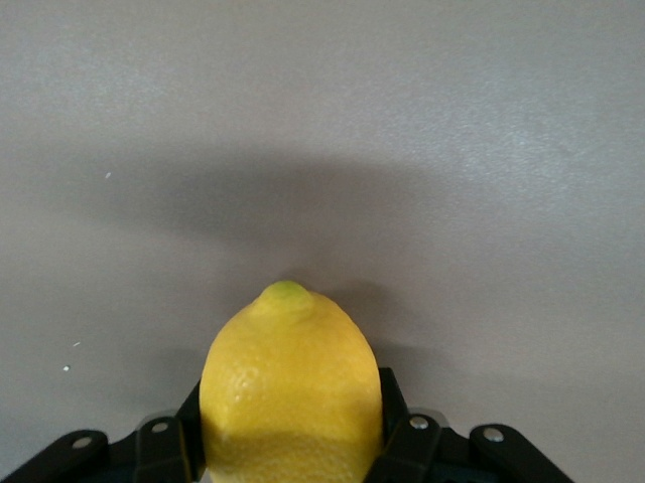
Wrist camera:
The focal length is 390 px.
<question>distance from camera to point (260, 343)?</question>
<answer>0.115 m</answer>
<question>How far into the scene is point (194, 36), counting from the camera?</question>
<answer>0.151 m</answer>
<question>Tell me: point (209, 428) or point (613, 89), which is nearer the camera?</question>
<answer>Point (209, 428)</answer>
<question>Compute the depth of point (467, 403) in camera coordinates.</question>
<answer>0.165 m</answer>
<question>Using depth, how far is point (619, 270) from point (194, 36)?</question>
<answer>0.187 m</answer>
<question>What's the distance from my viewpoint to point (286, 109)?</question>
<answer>0.152 m</answer>
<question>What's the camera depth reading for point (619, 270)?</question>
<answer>0.147 m</answer>
